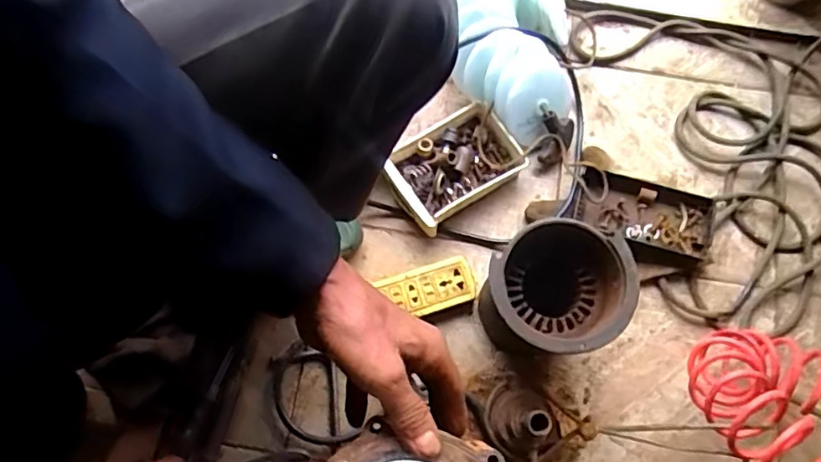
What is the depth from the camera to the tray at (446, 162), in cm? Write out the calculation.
Opposite edges: (397, 204), (505, 127)
Real size across the line of sight ~ 18.0 cm
Size in the image = sqrt((505 - 397)**2 + (204 - 127)**2) = 133 px
Focal length ~ 590 px
Depth = focal length * real size / size in the image = 590 * 18.0 / 133 = 79.8 cm
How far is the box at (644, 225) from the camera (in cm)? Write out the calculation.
Opposite edges: (576, 205), (712, 239)
Real size across the line of sight ~ 18.8 cm
Size in the image = sqrt((712 - 576)**2 + (239 - 205)**2) = 140 px
Depth = focal length * real size / size in the image = 590 * 18.8 / 140 = 79.2 cm
